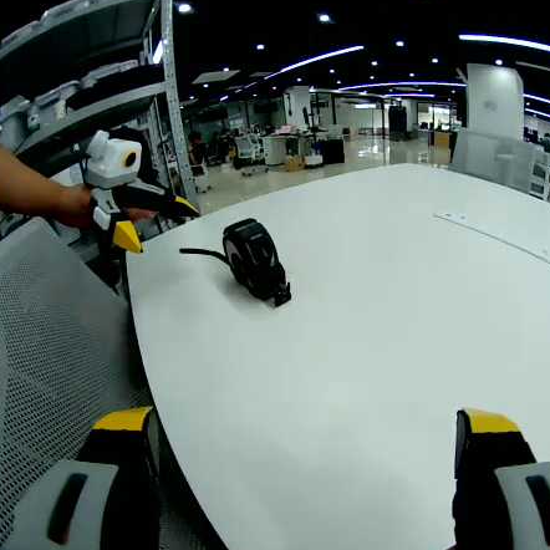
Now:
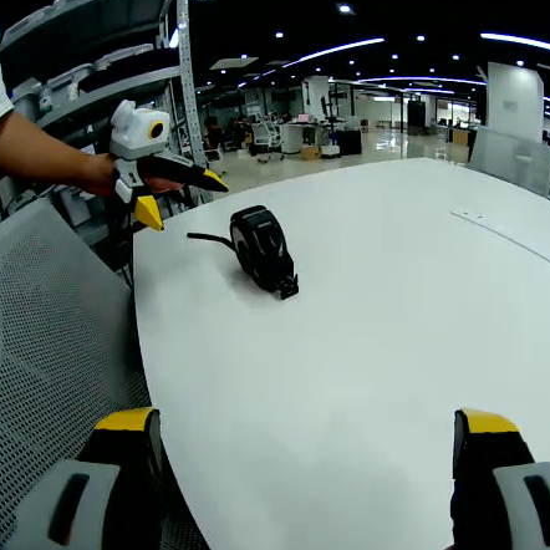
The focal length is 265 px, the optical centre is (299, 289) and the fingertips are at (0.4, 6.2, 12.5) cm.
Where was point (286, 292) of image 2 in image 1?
[280, 299]
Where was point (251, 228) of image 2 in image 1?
[245, 240]
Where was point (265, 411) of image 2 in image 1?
[267, 411]
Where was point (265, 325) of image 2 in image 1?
[260, 332]
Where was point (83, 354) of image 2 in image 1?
[88, 367]
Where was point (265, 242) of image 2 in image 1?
[258, 253]
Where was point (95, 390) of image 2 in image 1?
[101, 401]
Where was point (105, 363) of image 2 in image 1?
[108, 376]
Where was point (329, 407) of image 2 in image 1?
[327, 411]
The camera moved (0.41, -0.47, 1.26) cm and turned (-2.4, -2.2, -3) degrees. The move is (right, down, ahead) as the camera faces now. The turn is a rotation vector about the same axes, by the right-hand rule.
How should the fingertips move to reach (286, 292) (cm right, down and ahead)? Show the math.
Same point in image 1: (280, 299)
Lens distortion: small
Without the rotation = (280, 299) rotated by (2.4, 2.2, 3) degrees = (290, 287)
Disparity in y = 287 - 292 = -5 px, too small to triangulate
Estimated depth ≈ 29.2 cm
Right of the camera = (x - centre x) × depth / focal length = (286 - 299) × 29.2 / 265 = -1.4 cm
Down from the camera = (y - centre y) × depth / focal length = (292 - 289) × 29.2 / 265 = 0.3 cm
From the fingertips = (right, down, depth) - fingertips = (-1.4, 0.3, 29.2) - (0.4, 6.2, 12.5) = (-1.8, -5.9, 16.7) cm
If I closed now, would that point be between the fingertips? no
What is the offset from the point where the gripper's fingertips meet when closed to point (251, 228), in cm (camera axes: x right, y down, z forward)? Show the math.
Same point in image 1: (245, 240)
Lens distortion: small
Without the rotation = (245, 240) rotated by (2.4, 2.2, 3) degrees = (258, 226)
Disparity in x = 258 - 251 = 7 px, too small to triangulate
Estimated depth ≈ 27.7 cm
Right of the camera ≈ -5.2 cm
Down from the camera ≈ -6.6 cm
From the fingertips = (right, down, depth) - fingertips = (-5.2, -6.6, 27.7) - (0.4, 6.2, 12.5) = (-5.6, -12.8, 15.2) cm
If I closed now, would that point be between the fingertips? no
